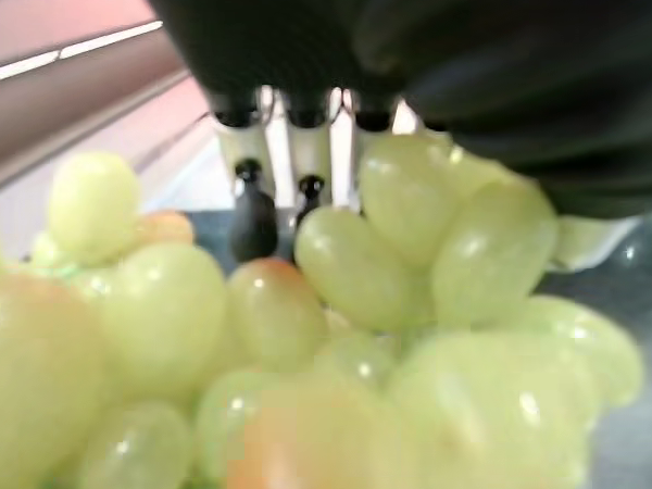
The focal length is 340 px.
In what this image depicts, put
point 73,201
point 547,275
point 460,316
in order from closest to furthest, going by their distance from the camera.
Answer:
point 460,316 < point 73,201 < point 547,275

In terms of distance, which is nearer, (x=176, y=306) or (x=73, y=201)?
(x=176, y=306)

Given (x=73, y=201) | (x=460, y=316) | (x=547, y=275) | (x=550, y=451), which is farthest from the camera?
(x=547, y=275)

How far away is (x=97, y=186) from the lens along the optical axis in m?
0.091

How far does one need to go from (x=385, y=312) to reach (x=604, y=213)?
0.046 meters

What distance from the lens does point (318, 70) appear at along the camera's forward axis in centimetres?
6.8

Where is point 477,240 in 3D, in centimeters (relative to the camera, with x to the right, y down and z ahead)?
(2.8, -0.1, 6.3)

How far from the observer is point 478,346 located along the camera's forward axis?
0.184ft

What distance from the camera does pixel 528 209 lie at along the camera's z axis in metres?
0.065

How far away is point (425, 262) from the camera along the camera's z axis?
7.2 cm

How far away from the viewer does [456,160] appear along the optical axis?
76 mm

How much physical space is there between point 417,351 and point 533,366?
19 mm

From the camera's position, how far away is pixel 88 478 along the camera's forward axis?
0.052 meters

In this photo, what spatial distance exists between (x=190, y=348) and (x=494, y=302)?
5.9 centimetres

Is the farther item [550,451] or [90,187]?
[90,187]

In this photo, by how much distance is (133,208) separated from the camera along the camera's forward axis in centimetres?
9.7

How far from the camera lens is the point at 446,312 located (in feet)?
0.224

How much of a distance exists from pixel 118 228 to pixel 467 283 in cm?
8.5

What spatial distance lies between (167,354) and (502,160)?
0.070 meters

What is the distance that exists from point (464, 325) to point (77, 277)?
8.1cm

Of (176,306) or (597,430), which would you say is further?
(597,430)

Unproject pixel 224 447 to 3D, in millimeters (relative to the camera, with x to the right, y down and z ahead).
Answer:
(-17, 35, 56)

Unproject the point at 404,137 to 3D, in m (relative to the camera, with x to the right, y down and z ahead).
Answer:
(0.019, -0.025, 0.082)
